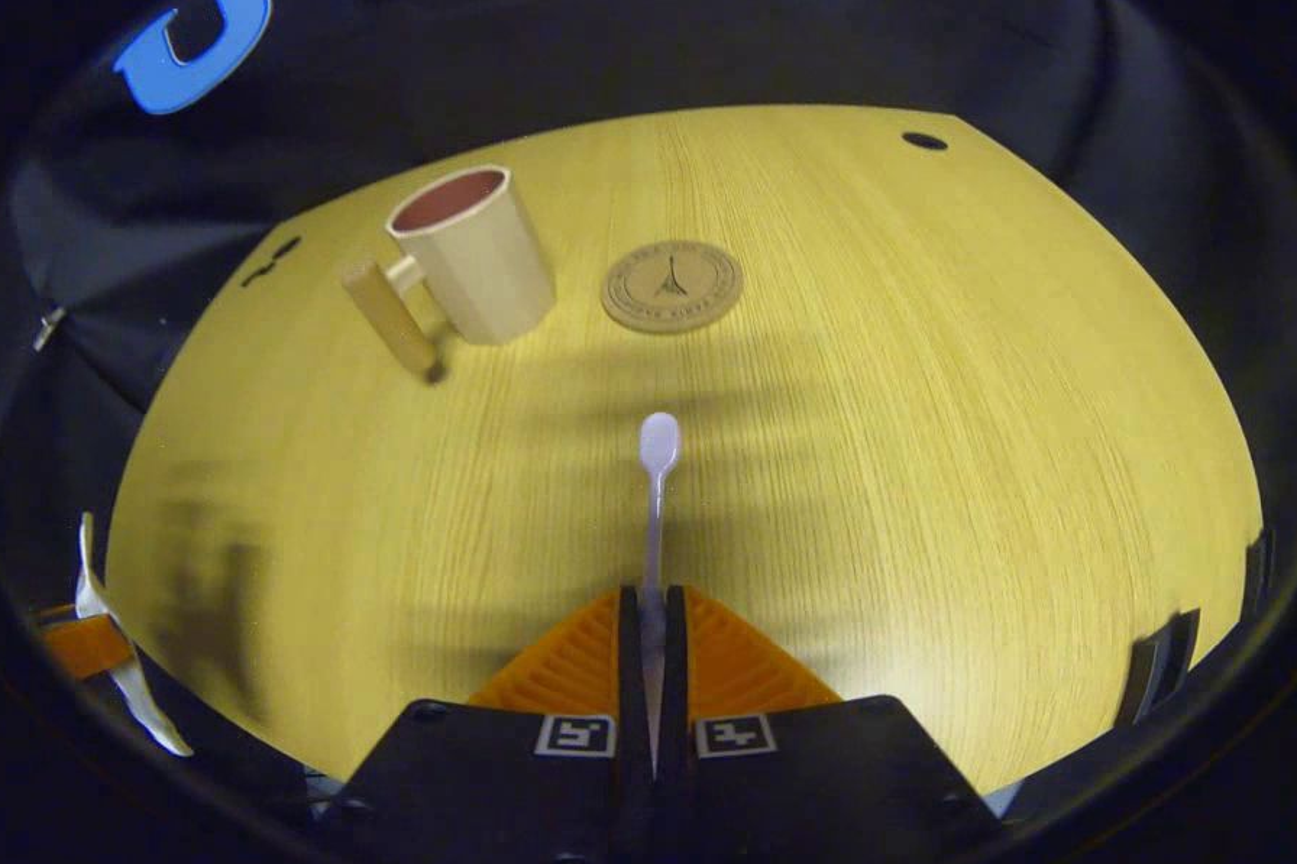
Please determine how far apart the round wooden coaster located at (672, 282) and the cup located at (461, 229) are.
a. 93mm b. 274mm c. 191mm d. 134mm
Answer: d
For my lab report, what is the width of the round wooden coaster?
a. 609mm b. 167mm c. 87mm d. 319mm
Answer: c
